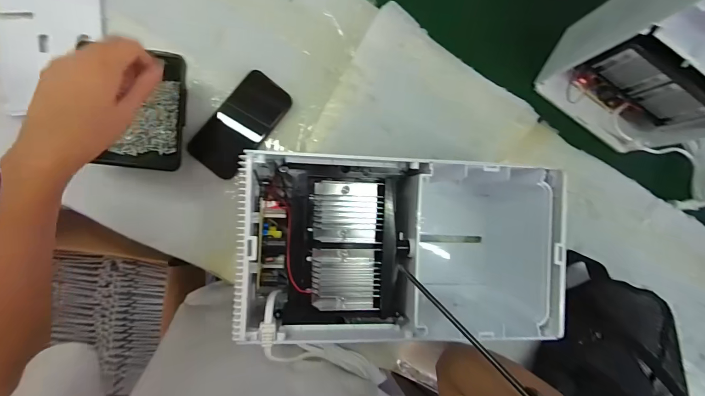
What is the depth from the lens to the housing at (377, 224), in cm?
42.9
